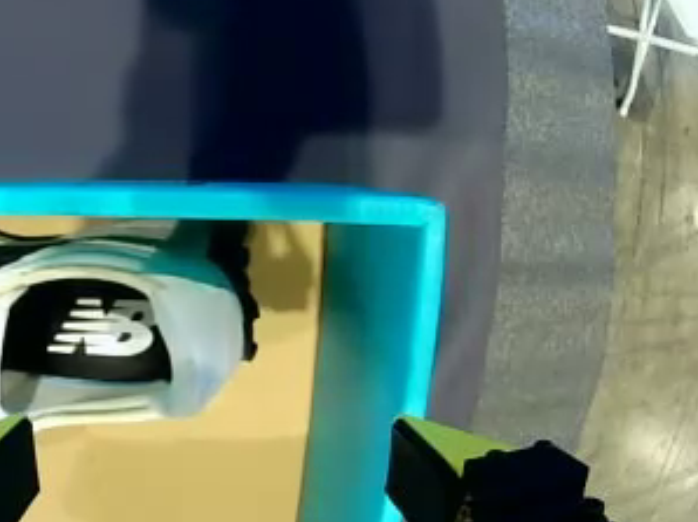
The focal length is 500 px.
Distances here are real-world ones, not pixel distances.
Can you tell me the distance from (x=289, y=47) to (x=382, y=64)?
2.30 inches

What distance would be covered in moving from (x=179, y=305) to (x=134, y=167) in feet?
0.414

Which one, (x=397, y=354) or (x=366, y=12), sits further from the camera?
(x=366, y=12)

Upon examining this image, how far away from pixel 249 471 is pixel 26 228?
212 mm

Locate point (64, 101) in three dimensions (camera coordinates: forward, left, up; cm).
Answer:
(24.0, 16.0, 9.3)

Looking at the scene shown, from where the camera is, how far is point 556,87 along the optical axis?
32.7cm

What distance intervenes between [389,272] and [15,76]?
0.240 meters

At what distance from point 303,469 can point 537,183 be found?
0.251 meters

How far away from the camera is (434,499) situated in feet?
0.296

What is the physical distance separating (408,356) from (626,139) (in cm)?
144.4

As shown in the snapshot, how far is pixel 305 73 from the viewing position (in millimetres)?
275

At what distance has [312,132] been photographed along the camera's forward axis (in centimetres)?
28.2

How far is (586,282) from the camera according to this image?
0.360 meters

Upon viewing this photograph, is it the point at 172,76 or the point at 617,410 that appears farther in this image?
the point at 617,410

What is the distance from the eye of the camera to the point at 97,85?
244 mm

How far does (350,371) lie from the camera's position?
23.9 cm

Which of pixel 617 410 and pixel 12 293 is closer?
pixel 12 293

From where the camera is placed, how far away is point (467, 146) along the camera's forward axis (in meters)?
0.310

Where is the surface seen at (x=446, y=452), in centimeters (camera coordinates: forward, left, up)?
(9.4, -2.1, -3.8)

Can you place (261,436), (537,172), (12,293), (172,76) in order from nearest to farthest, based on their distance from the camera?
1. (12,293)
2. (172,76)
3. (261,436)
4. (537,172)

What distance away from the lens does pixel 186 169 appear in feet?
0.873

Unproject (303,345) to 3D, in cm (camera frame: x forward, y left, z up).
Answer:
(29.9, 2.7, -5.1)

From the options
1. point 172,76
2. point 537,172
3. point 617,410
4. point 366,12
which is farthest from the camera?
point 617,410
